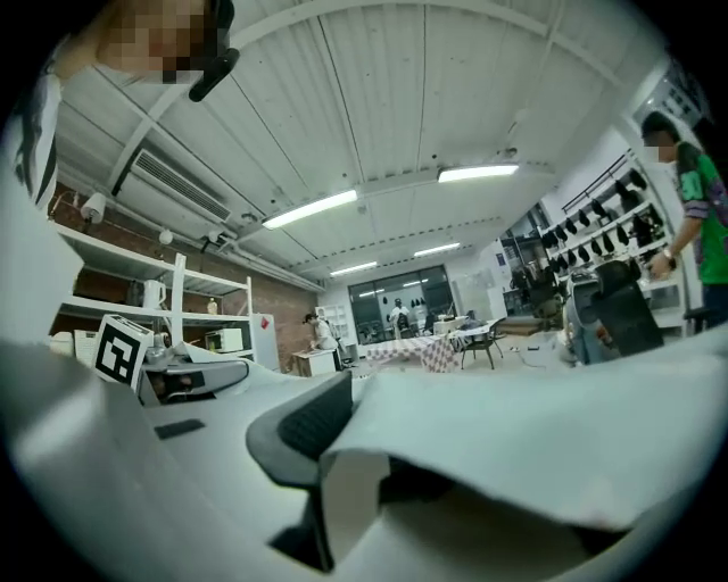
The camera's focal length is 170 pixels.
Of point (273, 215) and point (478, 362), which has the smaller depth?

Point (273, 215)

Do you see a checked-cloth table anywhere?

Yep

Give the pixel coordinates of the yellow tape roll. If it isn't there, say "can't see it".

can't see it

